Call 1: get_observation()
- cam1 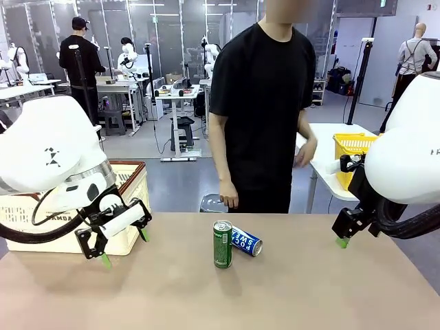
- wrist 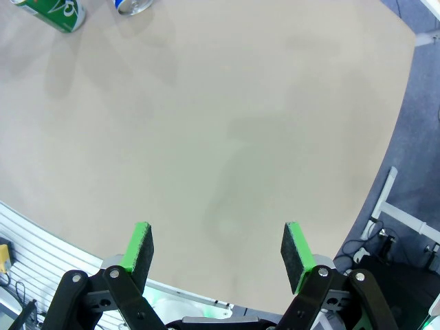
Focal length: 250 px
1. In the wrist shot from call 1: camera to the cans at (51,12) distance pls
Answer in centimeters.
20.9
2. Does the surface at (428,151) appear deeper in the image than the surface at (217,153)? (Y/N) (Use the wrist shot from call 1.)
Y
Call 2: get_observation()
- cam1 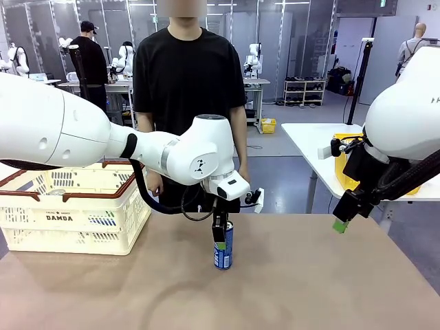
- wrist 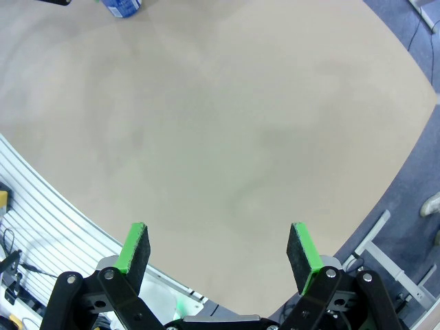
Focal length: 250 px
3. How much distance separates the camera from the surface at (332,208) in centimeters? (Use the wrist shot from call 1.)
36.6
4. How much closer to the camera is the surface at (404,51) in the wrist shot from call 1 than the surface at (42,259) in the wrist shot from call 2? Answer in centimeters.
22.8
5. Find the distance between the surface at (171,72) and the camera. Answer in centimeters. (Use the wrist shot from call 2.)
34.5
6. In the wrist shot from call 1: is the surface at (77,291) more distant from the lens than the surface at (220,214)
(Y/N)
N
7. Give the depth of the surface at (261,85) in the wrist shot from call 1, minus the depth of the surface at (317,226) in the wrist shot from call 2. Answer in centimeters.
-7.3
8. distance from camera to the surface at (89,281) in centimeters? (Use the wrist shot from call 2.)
8.8
